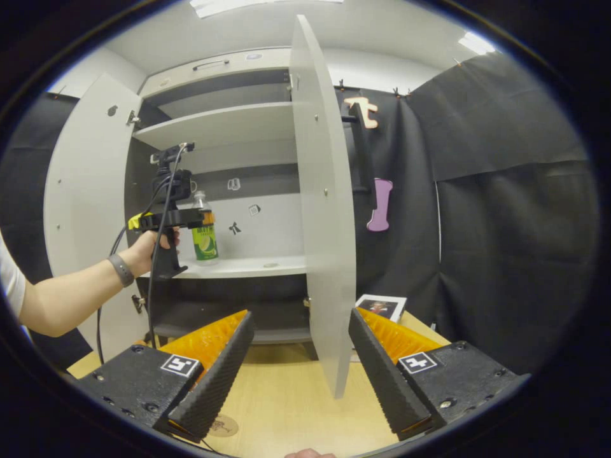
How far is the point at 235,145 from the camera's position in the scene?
2.044 ft

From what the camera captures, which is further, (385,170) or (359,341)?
(385,170)

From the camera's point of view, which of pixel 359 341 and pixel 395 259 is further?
pixel 395 259

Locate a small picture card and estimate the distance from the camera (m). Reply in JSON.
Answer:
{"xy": [382, 307], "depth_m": 0.556}

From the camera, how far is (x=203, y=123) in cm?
43.8

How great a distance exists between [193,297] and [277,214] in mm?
485

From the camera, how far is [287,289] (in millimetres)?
729

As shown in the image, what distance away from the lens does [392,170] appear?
92.9 cm

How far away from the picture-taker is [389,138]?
924 mm

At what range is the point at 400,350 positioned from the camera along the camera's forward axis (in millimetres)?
83

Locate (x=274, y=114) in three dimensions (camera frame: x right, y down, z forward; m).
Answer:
(-0.078, -0.346, 0.460)

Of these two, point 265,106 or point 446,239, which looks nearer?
point 265,106

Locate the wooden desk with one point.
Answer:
(281, 394)

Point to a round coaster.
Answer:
[224, 425]

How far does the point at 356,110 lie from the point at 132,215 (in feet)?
1.891

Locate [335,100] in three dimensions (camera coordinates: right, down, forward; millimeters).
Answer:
(31, -142, 161)

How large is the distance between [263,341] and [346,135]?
101.6 cm

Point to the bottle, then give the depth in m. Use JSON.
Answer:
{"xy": [203, 234], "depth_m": 0.464}

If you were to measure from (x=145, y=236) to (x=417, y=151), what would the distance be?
1202 mm

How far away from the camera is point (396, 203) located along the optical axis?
0.932 meters

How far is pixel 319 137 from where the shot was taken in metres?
0.201
